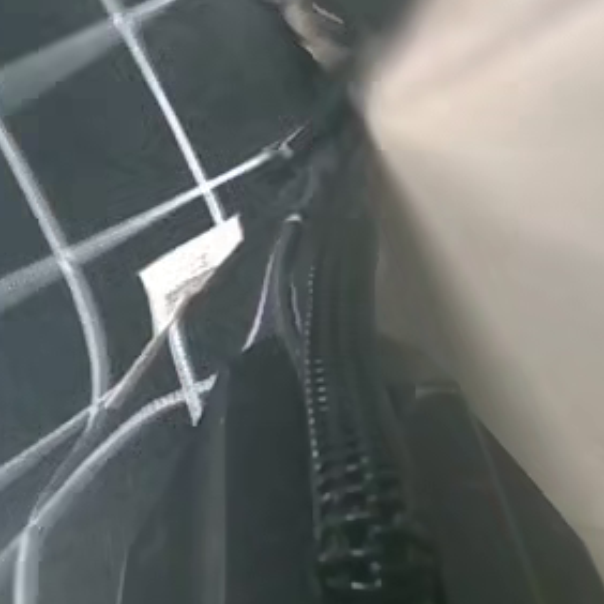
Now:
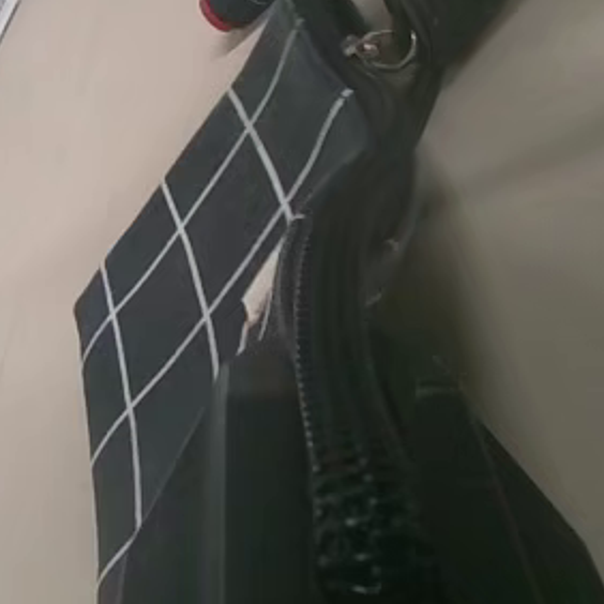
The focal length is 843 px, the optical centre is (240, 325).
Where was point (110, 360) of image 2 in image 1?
moved
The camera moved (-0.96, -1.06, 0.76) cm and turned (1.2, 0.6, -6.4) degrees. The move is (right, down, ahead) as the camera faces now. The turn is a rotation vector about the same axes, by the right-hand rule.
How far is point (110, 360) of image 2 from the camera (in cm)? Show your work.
In image 1: it moved, so can't triangulate
Estimated depth ≈ 23.7 cm
